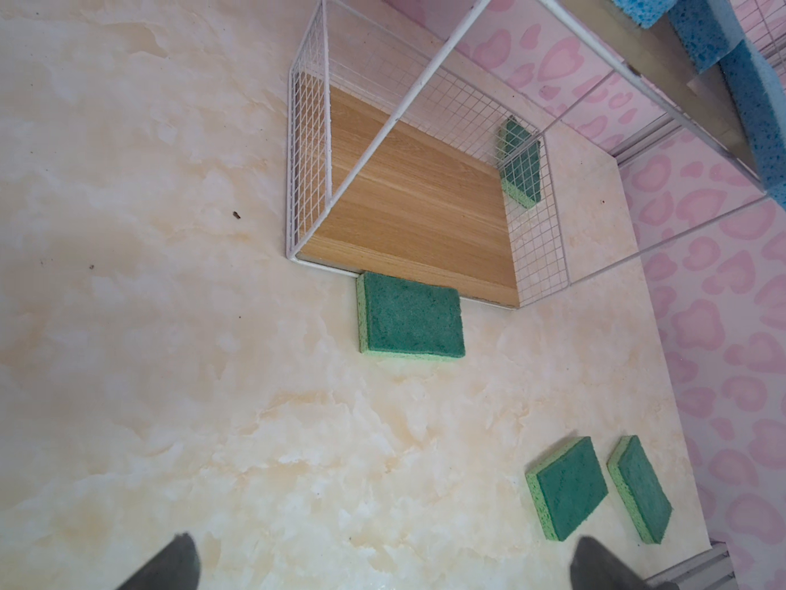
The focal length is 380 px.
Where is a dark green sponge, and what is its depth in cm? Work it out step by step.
Position in the image: (408, 313)
Opposite edges: (407, 356), (414, 282)
Apparent size = sqrt((414 - 407)**2 + (356 - 282)**2) = 74 px
True size ~ 7.3 cm
Depth = focal length * true size / apparent size = 380 * 7.3 / 74 = 37.5 cm
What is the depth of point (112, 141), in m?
0.28
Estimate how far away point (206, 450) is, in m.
0.26
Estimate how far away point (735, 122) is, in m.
0.25
